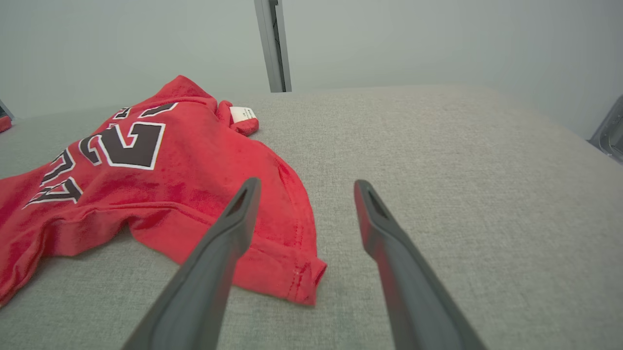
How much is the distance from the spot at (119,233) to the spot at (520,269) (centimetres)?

about 28.9cm

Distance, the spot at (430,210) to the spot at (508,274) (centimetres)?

about 6.1cm

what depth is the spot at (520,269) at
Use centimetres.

about 14.5cm

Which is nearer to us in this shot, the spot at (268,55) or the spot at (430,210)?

the spot at (430,210)

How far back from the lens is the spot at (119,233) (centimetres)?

about 18.7cm

